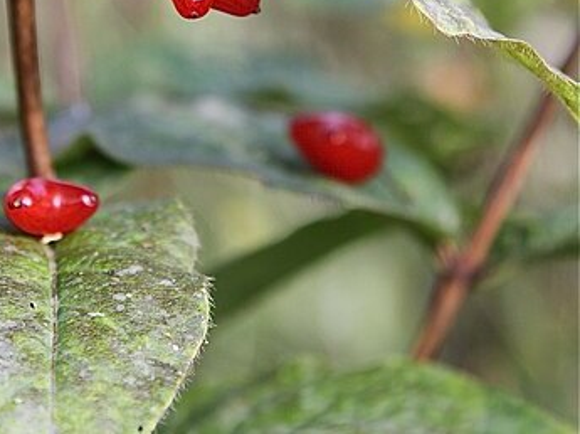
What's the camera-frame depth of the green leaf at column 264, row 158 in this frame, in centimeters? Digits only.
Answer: 22.3
